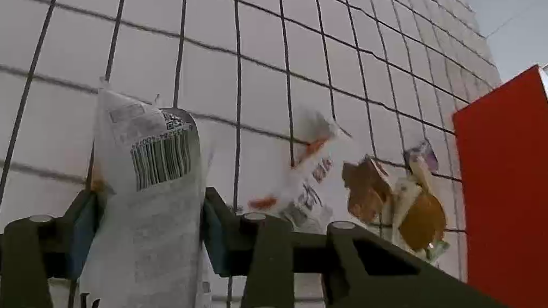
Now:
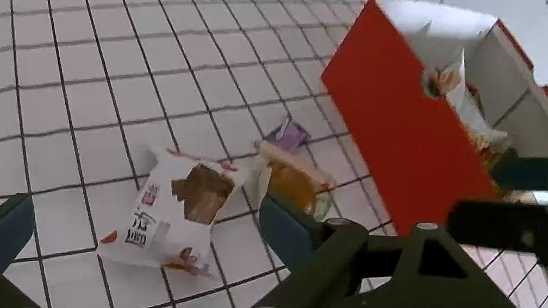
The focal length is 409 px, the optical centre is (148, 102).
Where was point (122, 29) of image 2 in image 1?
out of view
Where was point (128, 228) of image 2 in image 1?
[291, 200]
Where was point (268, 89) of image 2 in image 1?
[414, 105]
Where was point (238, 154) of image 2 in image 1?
[383, 158]
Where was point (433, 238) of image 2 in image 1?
on the gripper
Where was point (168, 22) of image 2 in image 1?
out of view
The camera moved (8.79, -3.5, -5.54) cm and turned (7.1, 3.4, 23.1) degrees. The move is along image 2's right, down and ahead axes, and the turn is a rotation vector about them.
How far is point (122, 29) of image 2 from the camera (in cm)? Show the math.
Same point in image 1: out of view, so can't triangulate
Depth by eye ≈ 38.0 cm
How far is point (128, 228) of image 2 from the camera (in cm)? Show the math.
Same point in image 1: (291, 200)
Lens distortion: too large to triangulate
Depth by eye ≈ 23.8 cm
